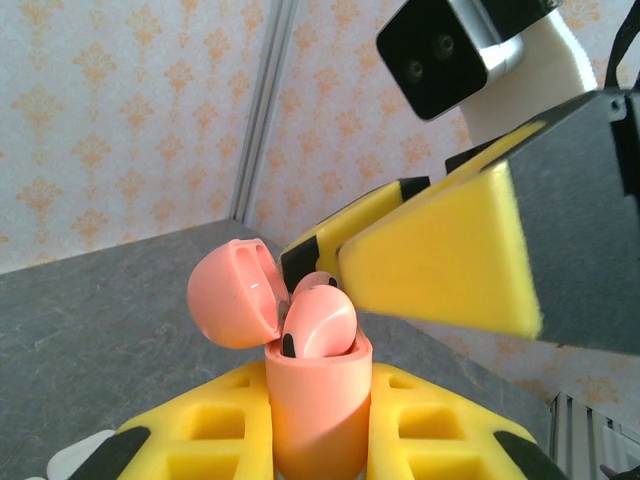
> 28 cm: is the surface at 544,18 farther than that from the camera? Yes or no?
No
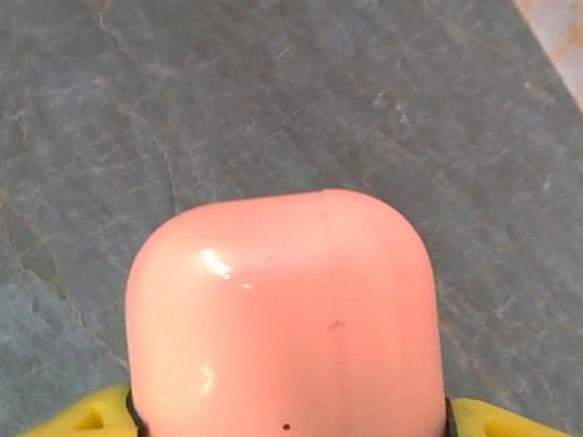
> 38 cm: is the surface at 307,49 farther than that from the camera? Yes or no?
Yes
